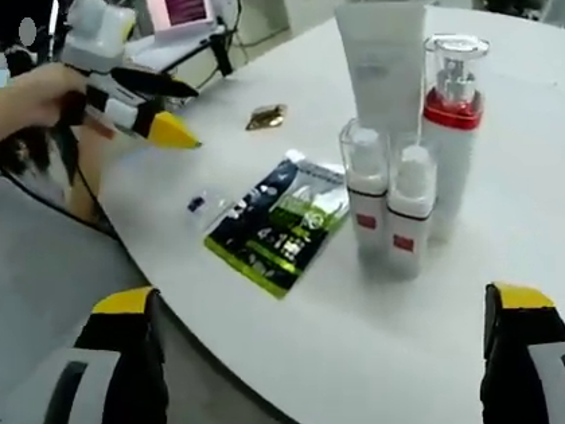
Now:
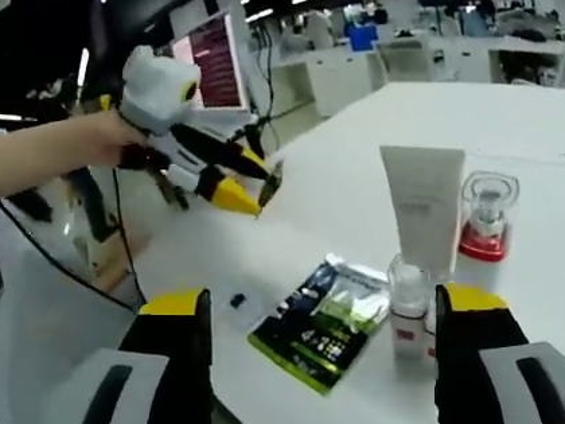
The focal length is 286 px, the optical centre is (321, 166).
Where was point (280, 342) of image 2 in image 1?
[236, 244]
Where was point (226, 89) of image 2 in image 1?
[192, 3]
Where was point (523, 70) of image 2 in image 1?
[508, 9]
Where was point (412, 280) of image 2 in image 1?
[368, 144]
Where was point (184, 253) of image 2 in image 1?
[148, 167]
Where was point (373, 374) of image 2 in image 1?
[335, 275]
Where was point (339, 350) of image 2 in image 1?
[298, 248]
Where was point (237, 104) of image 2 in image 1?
[203, 17]
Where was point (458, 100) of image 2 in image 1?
[434, 21]
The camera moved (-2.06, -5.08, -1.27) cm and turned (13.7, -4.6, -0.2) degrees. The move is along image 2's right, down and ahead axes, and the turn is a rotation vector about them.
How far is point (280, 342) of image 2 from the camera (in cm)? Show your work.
In image 1: (236, 244)
Lens distortion: too large to triangulate
Estimated depth ~ 26.7 cm
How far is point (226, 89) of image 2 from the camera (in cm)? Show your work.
In image 1: (192, 3)
Lens distortion: too large to triangulate
Estimated depth ~ 61.4 cm
